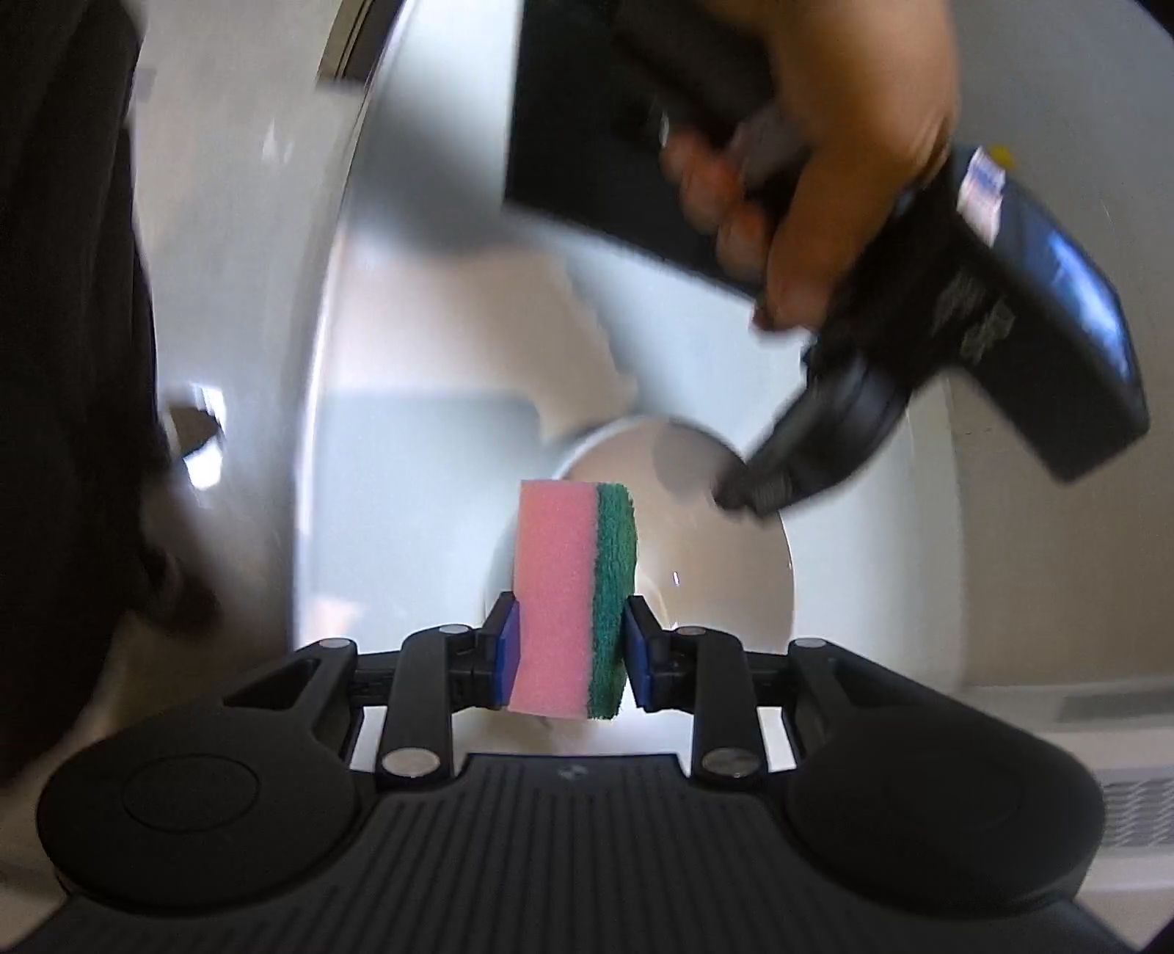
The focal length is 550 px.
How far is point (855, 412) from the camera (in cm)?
12.2
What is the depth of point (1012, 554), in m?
0.425
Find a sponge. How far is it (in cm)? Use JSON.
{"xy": [577, 531], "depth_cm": 13.4}
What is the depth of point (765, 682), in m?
0.088
